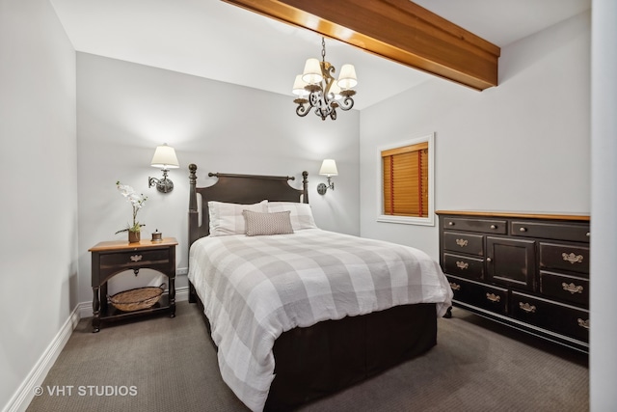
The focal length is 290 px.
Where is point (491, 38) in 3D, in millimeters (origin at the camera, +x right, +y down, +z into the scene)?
(1715, -1575, 2684)

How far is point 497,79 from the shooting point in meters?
2.87

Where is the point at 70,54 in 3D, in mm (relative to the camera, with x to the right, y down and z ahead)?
(-2248, -1432, 2705)

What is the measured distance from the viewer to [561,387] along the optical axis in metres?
1.73

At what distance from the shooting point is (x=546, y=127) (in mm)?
2520

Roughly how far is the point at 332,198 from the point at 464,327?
8.15 feet

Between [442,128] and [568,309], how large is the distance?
217 cm

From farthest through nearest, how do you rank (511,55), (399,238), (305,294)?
(399,238)
(511,55)
(305,294)

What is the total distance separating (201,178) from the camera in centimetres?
346

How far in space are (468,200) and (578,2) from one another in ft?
5.93

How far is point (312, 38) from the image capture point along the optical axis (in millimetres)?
2646

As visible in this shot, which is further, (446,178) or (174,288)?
(446,178)

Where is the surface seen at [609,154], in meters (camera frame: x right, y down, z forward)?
(0.36, -0.06, 0.34)

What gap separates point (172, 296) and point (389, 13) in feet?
10.2

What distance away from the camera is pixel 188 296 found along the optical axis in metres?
3.32

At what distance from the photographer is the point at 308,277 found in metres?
1.60

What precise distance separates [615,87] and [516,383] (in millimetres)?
2121

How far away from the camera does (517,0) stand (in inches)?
85.7

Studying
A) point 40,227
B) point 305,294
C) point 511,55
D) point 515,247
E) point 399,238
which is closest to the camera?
point 305,294

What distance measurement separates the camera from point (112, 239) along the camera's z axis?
299 cm

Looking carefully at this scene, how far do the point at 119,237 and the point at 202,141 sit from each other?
55.5 inches

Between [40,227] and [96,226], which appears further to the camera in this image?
[96,226]
